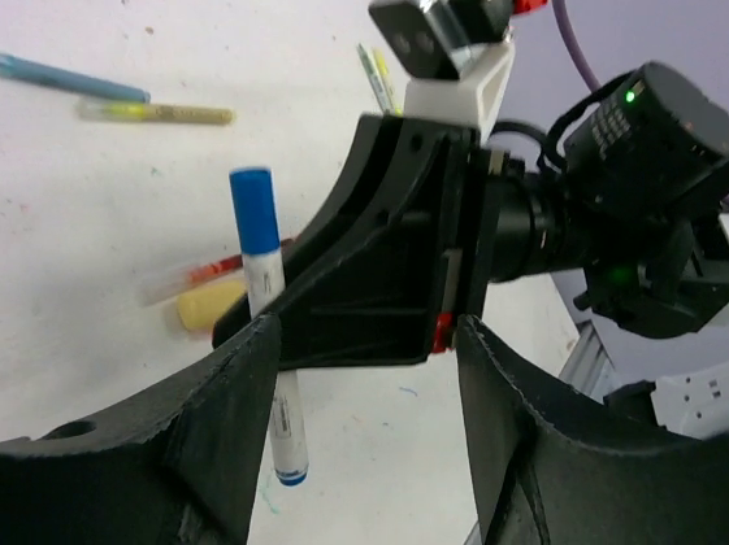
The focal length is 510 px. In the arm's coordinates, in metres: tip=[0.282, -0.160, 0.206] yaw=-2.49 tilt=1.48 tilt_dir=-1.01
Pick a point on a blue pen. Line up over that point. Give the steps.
Blue pen: at (57, 74)
Where the gripper would land: (108, 434)
Gap right in the image ≈ -0.096 m
Gap up in the image ≈ 0.195 m
Image right, in the arm's axes = (cos(yaw), sin(yaw)) = (cos(-2.49), sin(-2.49)) = (-0.795, -0.606)
Image up, in the arm's axes = (-sin(yaw), cos(yaw)) = (0.606, -0.795)
Move = gap right × image right + gap up × image up = -0.096 × (-0.795, -0.606) + 0.195 × (0.606, -0.795) = (0.194, -0.097) m
New position = tip + move = (0.282, -0.160) + (0.194, -0.097) = (0.476, -0.257) m
Distance to move = √(0.194² + (-0.097)²) = 0.217 m
Lined up already (within 0.02 m)? 0.217 ≥ 0.02, so no
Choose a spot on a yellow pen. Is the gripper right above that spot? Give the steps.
Yellow pen: at (163, 116)
Where the gripper would land: (108, 434)
Gap right in the image ≈ -0.031 m, ignoring height (the point only appears right of the landing spot because of the viewpoint)
Gap up in the image ≈ 0.212 m
Image right, in the arm's axes = (cos(yaw), sin(yaw)) = (cos(-2.49), sin(-2.49)) = (-0.795, -0.606)
Image up, in the arm's axes = (-sin(yaw), cos(yaw)) = (0.606, -0.795)
Move = gap right × image right + gap up × image up = -0.031 × (-0.795, -0.606) + 0.212 × (0.606, -0.795) = (0.153, -0.150) m
New position = tip + move = (0.282, -0.160) + (0.153, -0.150) = (0.435, -0.310) m
Distance to move = √(0.153² + (-0.150)²) = 0.214 m
Lined up (within 0.02 m)? 0.214 ≥ 0.02, so no
